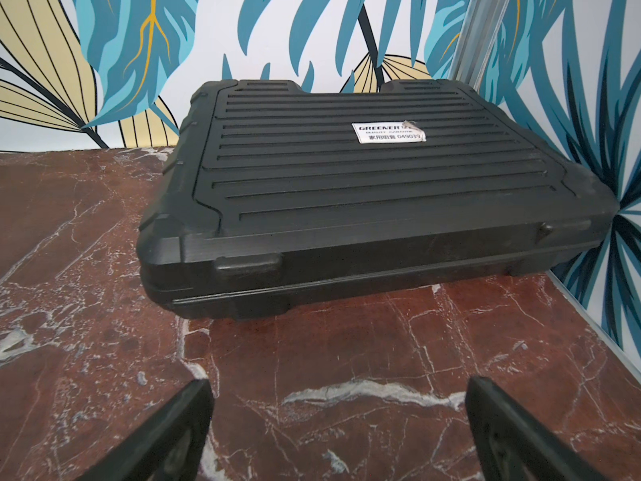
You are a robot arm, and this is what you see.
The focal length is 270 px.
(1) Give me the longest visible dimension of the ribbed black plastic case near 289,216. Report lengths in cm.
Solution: Around 34.6 cm long.
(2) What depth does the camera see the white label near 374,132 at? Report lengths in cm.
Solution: 26.2 cm or so.
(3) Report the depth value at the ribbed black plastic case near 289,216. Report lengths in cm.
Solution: 17.8 cm or so.
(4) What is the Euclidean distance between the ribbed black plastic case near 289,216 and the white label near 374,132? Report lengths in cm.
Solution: Roughly 13.5 cm.
